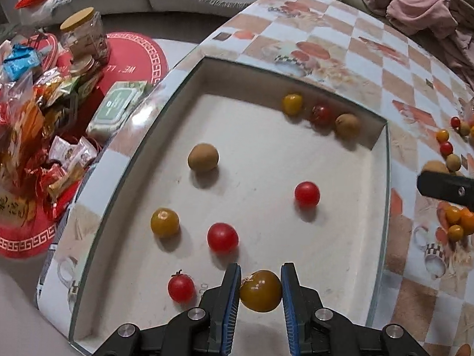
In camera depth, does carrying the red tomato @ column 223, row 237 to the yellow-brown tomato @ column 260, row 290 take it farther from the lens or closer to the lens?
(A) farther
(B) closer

B

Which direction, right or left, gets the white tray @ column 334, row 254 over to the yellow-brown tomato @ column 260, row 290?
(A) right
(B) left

B

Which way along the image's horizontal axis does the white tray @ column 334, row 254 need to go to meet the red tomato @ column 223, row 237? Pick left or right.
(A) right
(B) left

B

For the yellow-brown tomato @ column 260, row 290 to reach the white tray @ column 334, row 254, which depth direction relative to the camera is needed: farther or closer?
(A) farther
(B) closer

A

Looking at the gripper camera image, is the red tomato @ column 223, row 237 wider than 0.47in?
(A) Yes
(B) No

A

